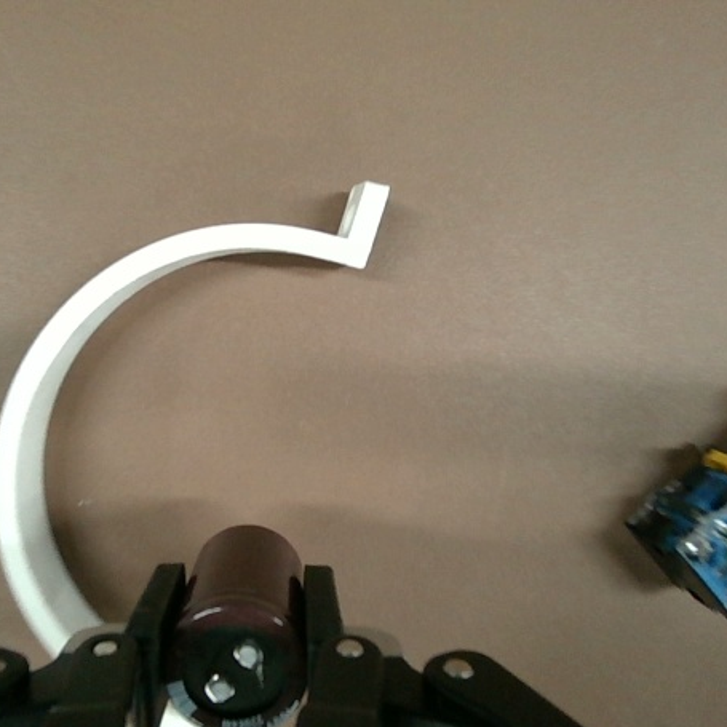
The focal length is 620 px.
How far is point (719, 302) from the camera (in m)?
0.208
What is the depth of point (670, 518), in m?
0.201
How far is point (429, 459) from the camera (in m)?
0.209
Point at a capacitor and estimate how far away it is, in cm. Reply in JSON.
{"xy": [240, 614], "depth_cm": 11.9}
